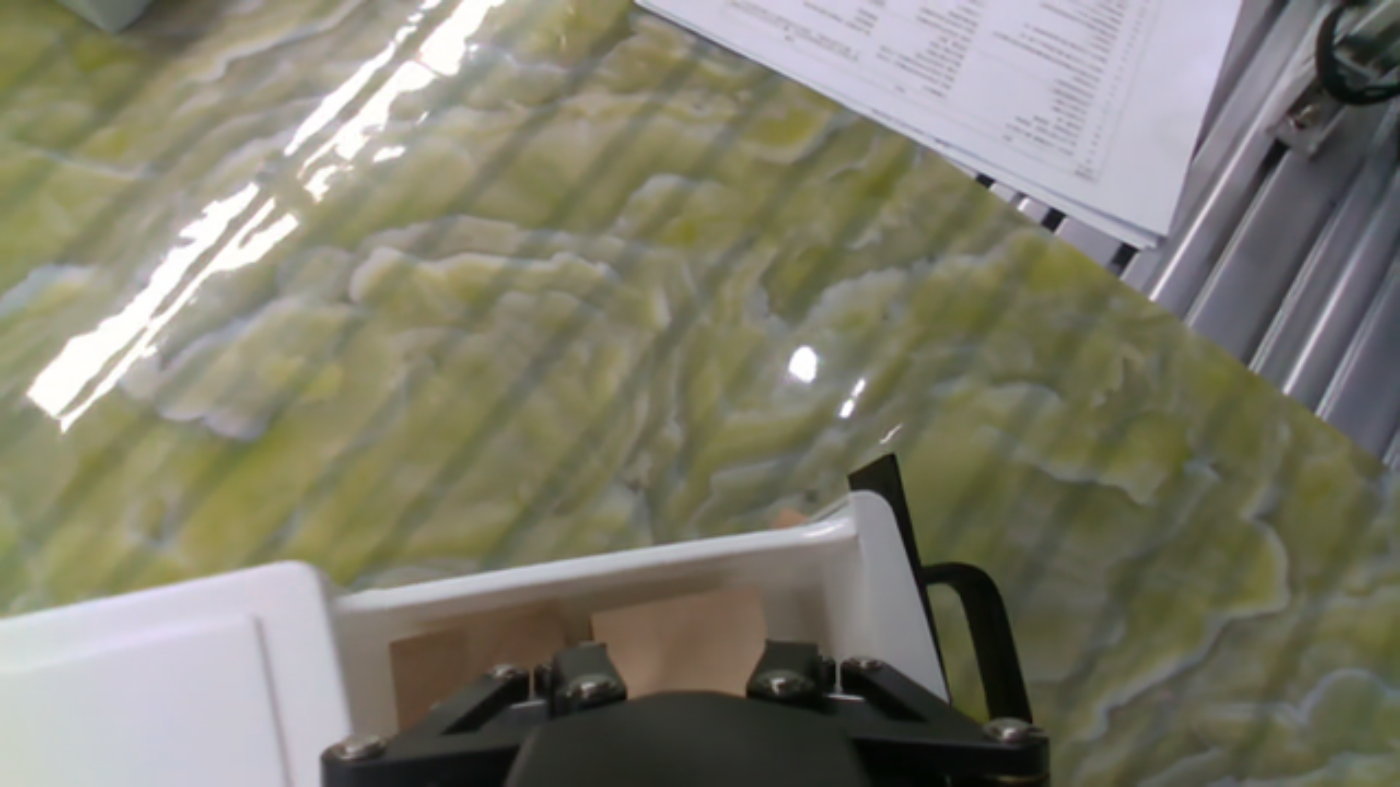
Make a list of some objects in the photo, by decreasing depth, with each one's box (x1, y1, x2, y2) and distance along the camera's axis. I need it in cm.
- brown cardboard piece: [593, 588, 766, 697]; 28.3 cm
- brown cardboard piece: [389, 608, 567, 730]; 27.1 cm
- white plastic box: [0, 492, 947, 787]; 22.2 cm

